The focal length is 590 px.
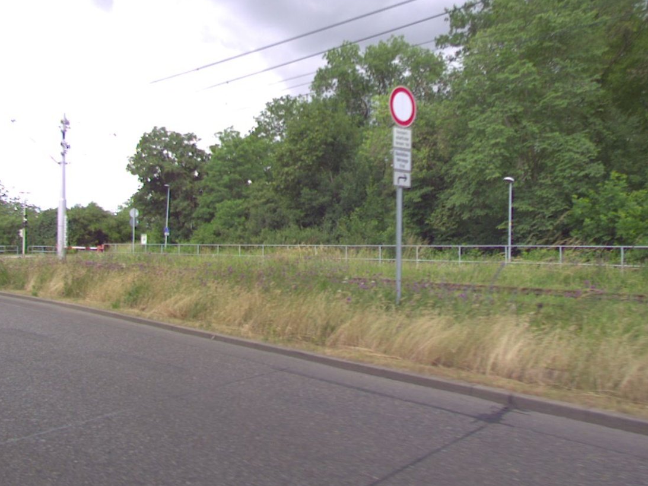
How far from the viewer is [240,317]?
9.01 m

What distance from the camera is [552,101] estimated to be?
82.5 feet

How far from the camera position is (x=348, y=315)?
769 centimetres

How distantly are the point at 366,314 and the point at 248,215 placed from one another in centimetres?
3937

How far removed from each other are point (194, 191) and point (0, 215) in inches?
1580

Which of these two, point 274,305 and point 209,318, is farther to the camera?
point 209,318

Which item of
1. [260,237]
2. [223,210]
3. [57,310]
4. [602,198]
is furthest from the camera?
[223,210]

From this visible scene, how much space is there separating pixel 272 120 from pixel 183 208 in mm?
27035

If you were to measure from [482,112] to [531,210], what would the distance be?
16369 mm

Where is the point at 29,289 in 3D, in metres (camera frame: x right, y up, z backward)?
(-7.63, -1.16, -15.30)

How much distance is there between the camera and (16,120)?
93.8 ft

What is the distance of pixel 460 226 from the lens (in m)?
31.7

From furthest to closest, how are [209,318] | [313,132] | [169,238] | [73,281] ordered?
[169,238], [313,132], [73,281], [209,318]

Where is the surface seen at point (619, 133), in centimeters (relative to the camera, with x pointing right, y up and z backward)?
(1365, 494, -2739)

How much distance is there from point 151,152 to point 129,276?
123ft

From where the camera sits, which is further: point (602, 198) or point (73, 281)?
point (602, 198)

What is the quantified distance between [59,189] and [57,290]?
18312mm

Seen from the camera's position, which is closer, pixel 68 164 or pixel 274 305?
pixel 274 305

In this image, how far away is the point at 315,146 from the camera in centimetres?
3837

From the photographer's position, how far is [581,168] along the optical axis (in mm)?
29527

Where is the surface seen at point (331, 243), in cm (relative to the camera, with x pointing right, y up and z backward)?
(44, -3, -3519)

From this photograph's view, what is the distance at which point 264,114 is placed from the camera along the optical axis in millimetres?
65748

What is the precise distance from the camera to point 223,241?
4481 cm
